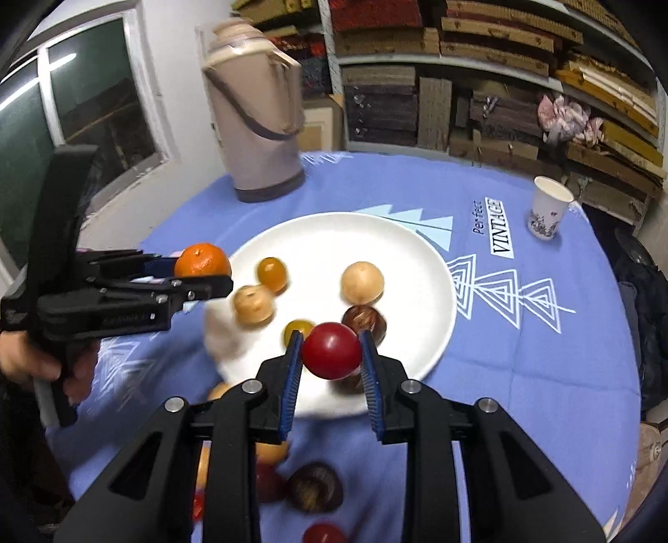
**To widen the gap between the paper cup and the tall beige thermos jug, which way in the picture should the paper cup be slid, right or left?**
right

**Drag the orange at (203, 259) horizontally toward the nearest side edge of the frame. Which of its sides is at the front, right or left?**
left

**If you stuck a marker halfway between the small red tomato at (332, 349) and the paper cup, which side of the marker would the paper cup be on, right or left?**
right

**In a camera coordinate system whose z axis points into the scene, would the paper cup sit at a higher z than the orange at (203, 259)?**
yes

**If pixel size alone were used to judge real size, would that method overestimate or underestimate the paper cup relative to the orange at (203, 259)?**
underestimate

